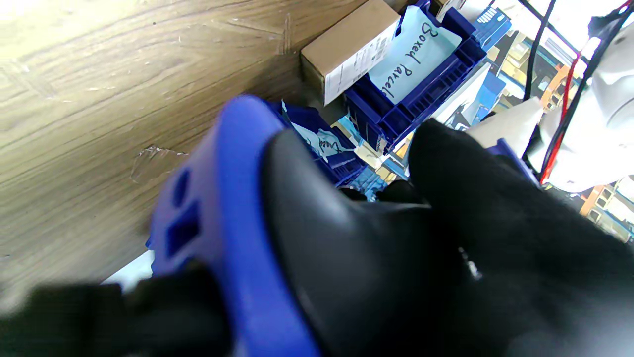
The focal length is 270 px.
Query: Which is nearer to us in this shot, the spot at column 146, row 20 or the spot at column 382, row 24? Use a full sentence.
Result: In the depth comparison of the spot at column 146, row 20 and the spot at column 382, row 24, the closer one is the spot at column 146, row 20.
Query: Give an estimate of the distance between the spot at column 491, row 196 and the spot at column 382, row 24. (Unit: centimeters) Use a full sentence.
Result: A straight line from the spot at column 491, row 196 to the spot at column 382, row 24 would be 32.4 cm long.
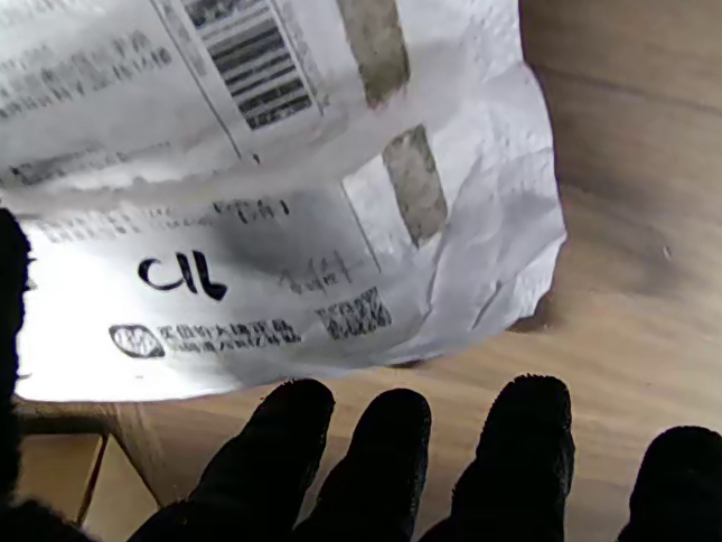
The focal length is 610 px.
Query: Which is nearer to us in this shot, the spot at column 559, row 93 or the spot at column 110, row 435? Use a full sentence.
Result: In the depth comparison of the spot at column 559, row 93 and the spot at column 110, row 435, the closer one is the spot at column 559, row 93.
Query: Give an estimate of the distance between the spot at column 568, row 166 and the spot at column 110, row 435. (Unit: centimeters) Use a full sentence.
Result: A straight line from the spot at column 568, row 166 to the spot at column 110, row 435 would be 17.2 cm long.
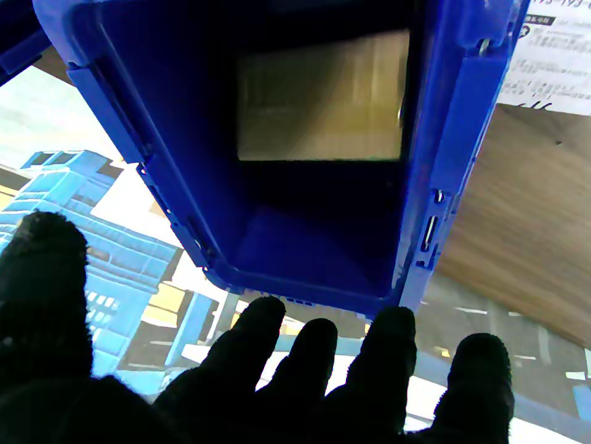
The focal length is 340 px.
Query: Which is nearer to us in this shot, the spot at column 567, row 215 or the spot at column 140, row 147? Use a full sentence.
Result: In the depth comparison of the spot at column 567, row 215 and the spot at column 140, row 147, the closer one is the spot at column 140, row 147.
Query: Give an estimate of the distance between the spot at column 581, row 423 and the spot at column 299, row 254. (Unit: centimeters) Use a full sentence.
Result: A straight line from the spot at column 581, row 423 to the spot at column 299, row 254 would be 45.3 cm long.
